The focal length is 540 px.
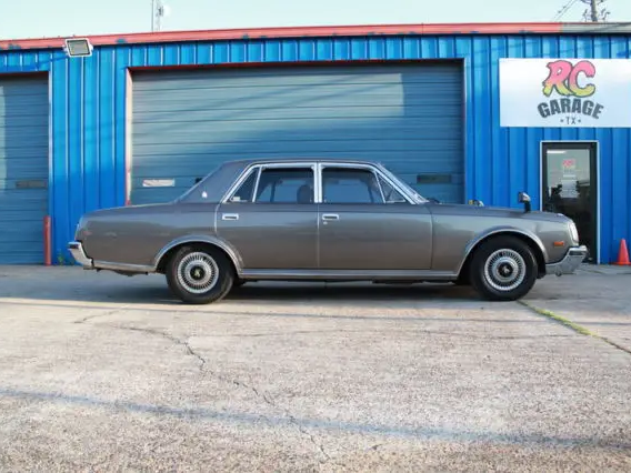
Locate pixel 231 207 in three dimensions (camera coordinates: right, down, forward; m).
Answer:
(-0.86, -0.30, 5.60)

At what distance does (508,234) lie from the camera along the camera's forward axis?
218 inches

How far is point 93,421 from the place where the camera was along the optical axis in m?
2.54

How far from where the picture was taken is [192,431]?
7.88 ft

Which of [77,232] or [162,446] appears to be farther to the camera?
[77,232]

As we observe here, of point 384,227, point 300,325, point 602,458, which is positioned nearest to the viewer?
point 602,458

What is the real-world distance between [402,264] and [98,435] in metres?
3.67

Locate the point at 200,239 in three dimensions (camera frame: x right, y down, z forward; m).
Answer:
(-1.16, 0.03, 5.49)

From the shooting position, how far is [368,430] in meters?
2.39

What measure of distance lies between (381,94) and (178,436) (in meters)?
9.06

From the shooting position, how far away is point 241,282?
6.63 m

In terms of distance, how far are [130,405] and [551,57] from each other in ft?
33.1

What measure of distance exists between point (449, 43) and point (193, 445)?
382 inches

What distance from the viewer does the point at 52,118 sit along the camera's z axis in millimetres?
10858

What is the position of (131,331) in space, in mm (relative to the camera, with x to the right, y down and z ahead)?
(-1497, 773, 4440)

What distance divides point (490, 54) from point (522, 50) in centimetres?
60

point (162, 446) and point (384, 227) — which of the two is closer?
point (162, 446)

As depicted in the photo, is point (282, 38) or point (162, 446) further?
point (282, 38)

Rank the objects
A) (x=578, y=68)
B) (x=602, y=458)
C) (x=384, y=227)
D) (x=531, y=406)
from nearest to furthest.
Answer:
1. (x=602, y=458)
2. (x=531, y=406)
3. (x=384, y=227)
4. (x=578, y=68)

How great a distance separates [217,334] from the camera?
428cm

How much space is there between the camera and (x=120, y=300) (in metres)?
6.15

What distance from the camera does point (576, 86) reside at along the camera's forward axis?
33.1ft

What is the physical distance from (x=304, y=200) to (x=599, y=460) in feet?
13.0
